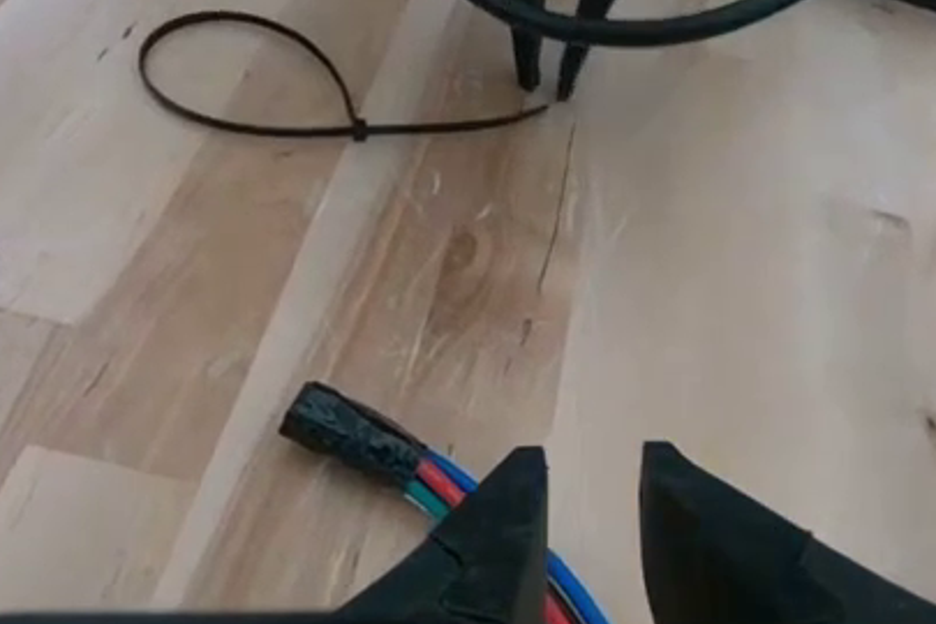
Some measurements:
hand-cam up/down offset from the tool axis to the ziptie at (250, 77) (m; count up as positive) = 0.050
remaining stroke from fingertips to the ziptie at (250, 77) (m) = 0.189
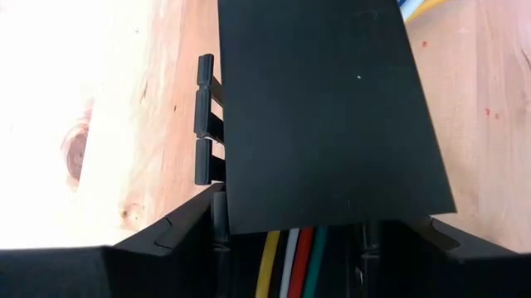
hand-cam up/down offset from the tool axis to the flat black cover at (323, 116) (m; use signs: + is up) = 0.039
